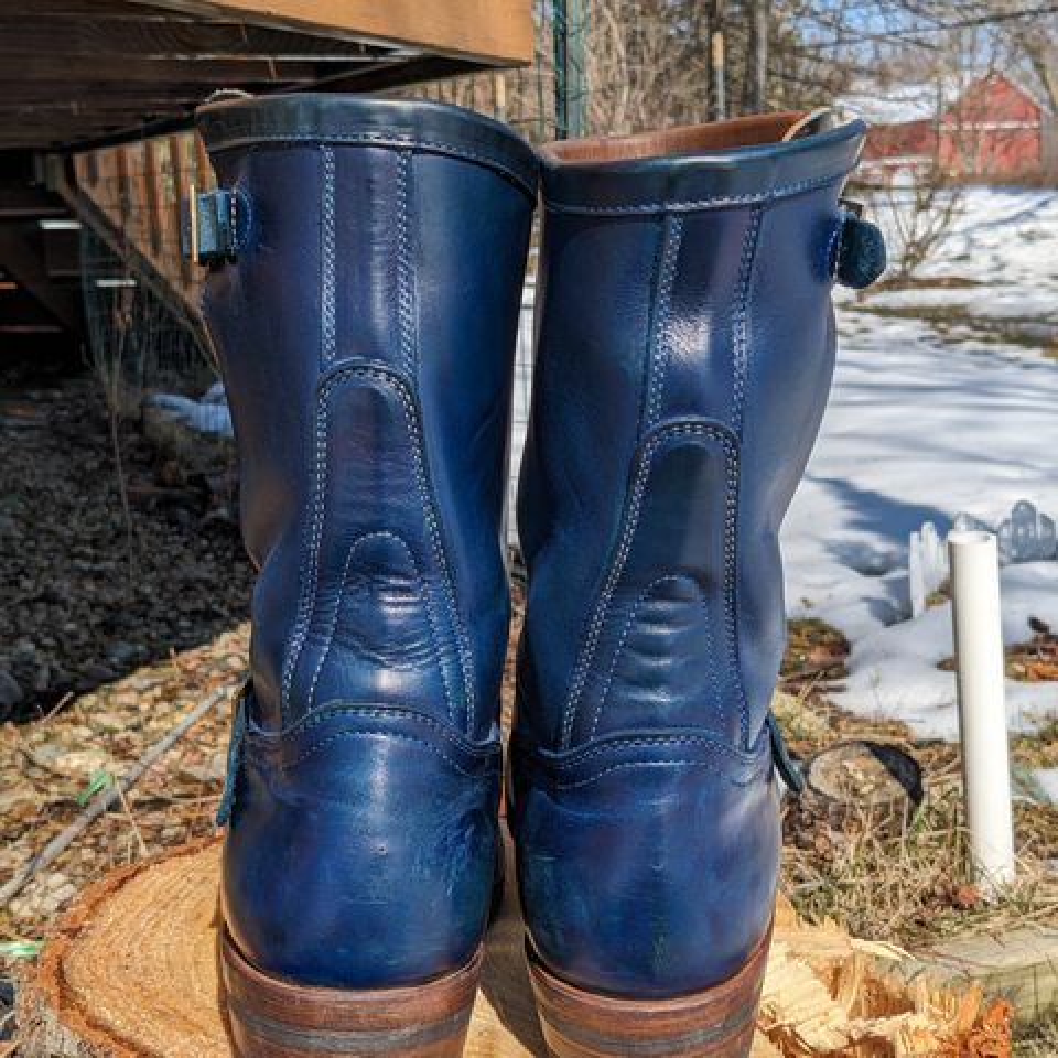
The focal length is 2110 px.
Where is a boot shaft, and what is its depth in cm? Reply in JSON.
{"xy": [673, 419], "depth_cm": 63.1}
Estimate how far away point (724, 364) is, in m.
0.629
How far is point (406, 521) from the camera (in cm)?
64.4
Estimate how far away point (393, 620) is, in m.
0.648
